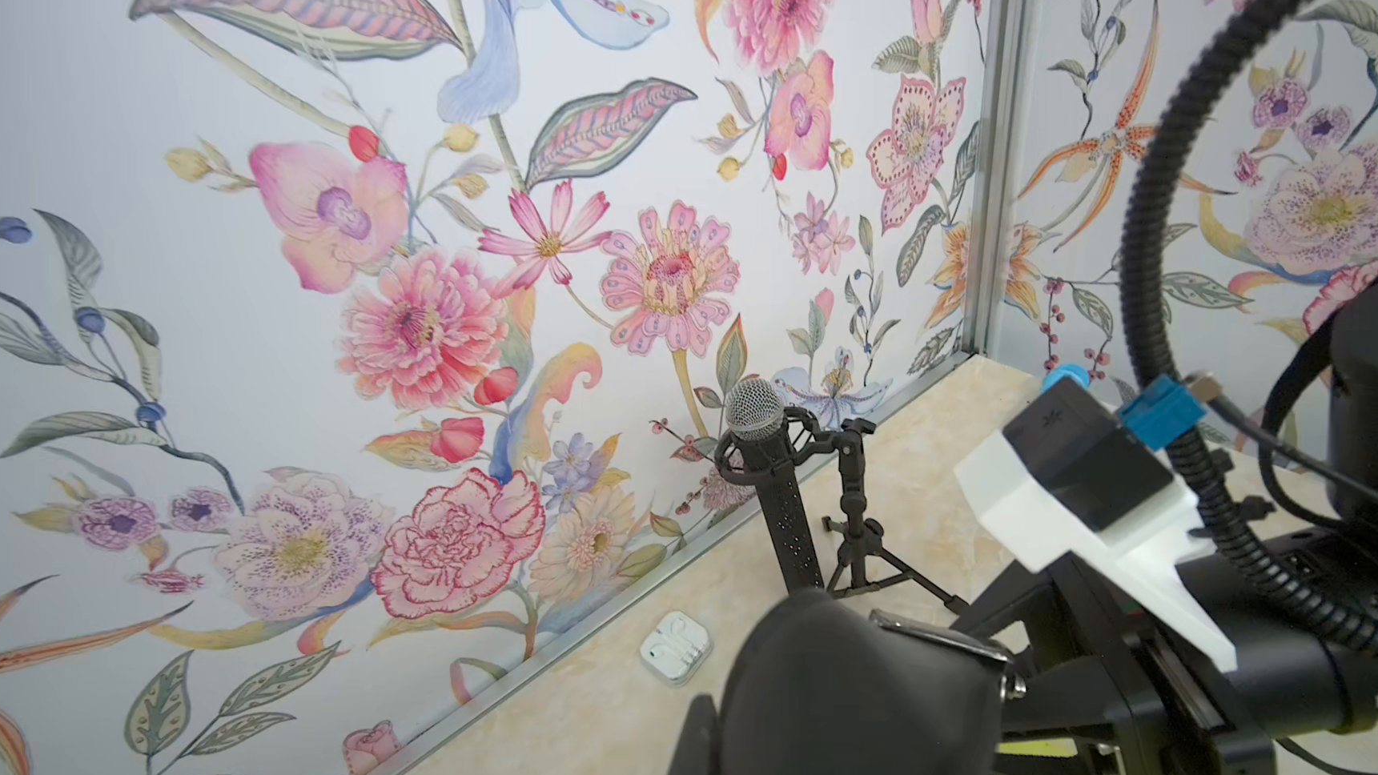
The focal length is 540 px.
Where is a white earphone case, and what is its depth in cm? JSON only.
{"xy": [676, 648], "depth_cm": 53.0}
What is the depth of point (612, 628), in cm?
57.8
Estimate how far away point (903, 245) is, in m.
0.693
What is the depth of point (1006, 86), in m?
0.655
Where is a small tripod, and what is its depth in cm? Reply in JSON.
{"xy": [853, 483], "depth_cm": 44.1}
